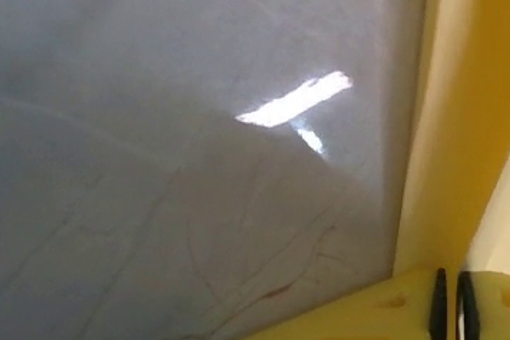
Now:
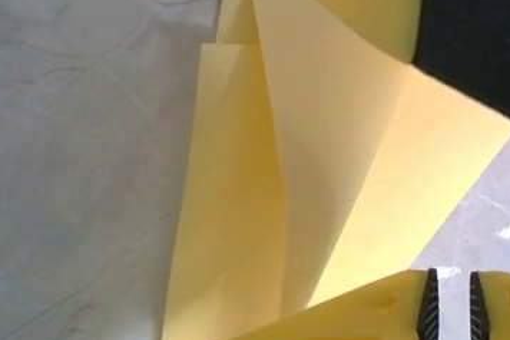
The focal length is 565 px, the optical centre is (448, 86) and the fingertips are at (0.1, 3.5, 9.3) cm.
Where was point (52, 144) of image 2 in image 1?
[295, 40]
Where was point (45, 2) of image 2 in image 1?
out of view
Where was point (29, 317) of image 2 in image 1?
[287, 241]
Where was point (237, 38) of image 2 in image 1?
out of view
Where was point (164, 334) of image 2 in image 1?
[396, 256]
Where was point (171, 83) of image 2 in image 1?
out of view
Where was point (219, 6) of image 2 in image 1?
out of view
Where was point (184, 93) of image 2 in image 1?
out of view
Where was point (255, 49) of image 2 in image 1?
out of view
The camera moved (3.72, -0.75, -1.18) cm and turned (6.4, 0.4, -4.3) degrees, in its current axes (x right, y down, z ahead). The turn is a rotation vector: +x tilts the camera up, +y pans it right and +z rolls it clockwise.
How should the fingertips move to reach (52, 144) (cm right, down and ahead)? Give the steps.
Same point in image 1: (295, 40)
Lens distortion: small
Corrected for the turn = (295, 40) rotated by (-6.4, -0.4, 4.3) degrees = (293, 92)
Disparity in x = 293 - 52 = 241 px
Pixels from centre = 293 - 448 = -155 px
Depth = (focal length * move right - pixels from centre * move ahead) / disparity = (565 * 3.72 - (-155) * (-1.18)) / 241 = (2101.8 - 182.9) / 241 = 1918.9 / 241 = 8.0 cm
Right of the camera = (x - centre x) * depth / focal length = (52 - 448) * 8.0 / 565 = -5.6 cm
Down from the camera = (y - centre y) * depth / focal length = (144 - 86) * 8.0 / 565 = 0.8 cm
From the fingertips = (right, down, depth) - fingertips = (-5.6, 0.8, 8.0) - (0.1, 3.5, 9.3) = (-5.7, -2.7, -1.3) cm
Would the fingertips close on that exact spot? no
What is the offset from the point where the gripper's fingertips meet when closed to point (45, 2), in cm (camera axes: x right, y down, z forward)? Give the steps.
Same point in image 1: out of view, so can't triangulate
Estimated depth: about 7.3 cm
Right of the camera = (x - centre x) * depth / focal length = (45 - 448) * 7.3 / 565 = -5.2 cm
Down from the camera = (y - centre y) * depth / focal length = (2 - 86) * 7.3 / 565 = -1.1 cm
From the fingertips = (right, down, depth) - fingertips = (-5.2, -1.1, 7.3) - (0.1, 3.5, 9.3) = (-5.3, -4.6, -2.0) cm
Would the fingertips close on that exact spot? no
